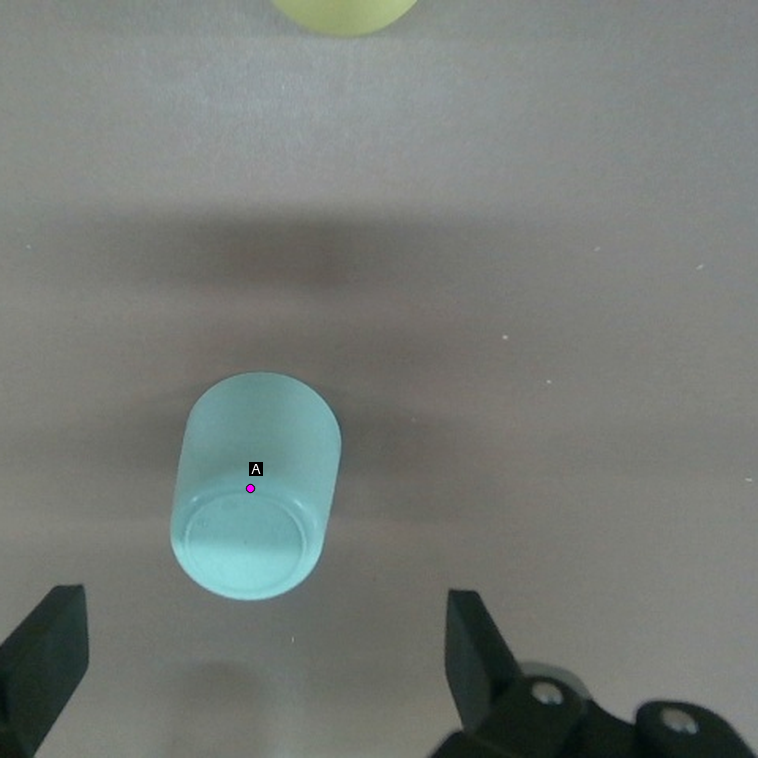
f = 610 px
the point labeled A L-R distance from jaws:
Left by 1.1cm.
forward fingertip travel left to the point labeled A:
5.5cm.
